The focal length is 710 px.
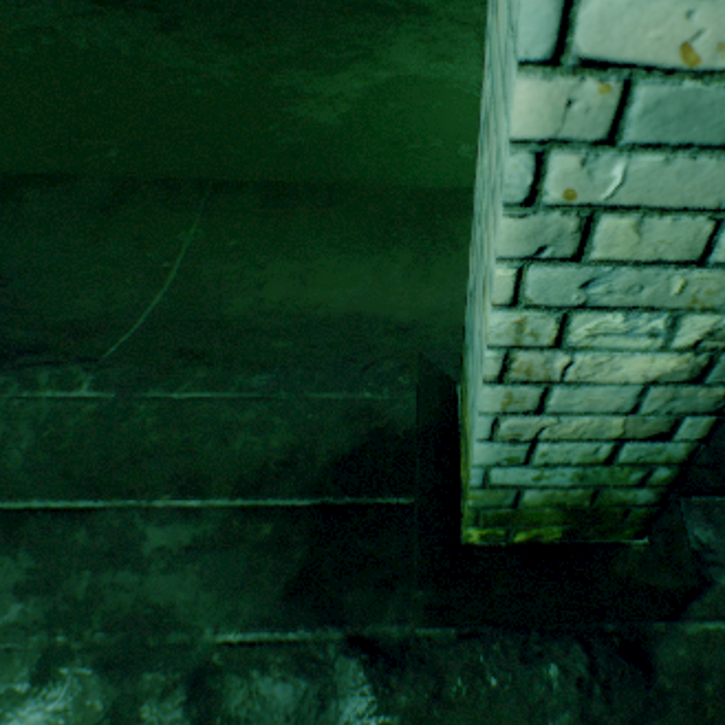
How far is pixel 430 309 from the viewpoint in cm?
257

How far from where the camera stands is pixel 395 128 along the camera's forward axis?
11.8 ft

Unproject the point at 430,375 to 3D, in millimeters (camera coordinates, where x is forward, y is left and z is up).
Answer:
(1865, -190, -26)

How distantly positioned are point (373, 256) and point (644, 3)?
7.61 feet

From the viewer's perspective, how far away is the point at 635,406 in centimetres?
111

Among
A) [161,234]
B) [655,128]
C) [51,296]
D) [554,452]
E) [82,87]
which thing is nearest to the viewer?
[655,128]

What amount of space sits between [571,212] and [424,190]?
2446 millimetres

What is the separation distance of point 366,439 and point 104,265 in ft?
4.68

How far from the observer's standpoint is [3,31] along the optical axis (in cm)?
424

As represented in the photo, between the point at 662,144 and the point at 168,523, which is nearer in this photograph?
the point at 662,144

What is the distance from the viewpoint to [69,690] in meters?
1.76

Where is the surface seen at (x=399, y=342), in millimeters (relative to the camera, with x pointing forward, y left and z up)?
(2356, -138, 77)

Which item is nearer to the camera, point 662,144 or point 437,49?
point 662,144

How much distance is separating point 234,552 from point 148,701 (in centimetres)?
34

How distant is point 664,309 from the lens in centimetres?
91

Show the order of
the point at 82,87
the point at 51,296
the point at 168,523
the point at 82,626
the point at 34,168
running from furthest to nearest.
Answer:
the point at 82,87
the point at 34,168
the point at 51,296
the point at 168,523
the point at 82,626

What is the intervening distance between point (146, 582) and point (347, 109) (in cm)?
267

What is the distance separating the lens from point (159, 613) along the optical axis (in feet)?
6.00

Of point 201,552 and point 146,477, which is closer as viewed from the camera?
point 201,552

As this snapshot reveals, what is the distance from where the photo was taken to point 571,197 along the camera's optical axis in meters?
0.75

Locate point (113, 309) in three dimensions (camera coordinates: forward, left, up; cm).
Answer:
(264, 83, 21)

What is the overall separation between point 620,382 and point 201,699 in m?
1.20

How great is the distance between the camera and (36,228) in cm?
308
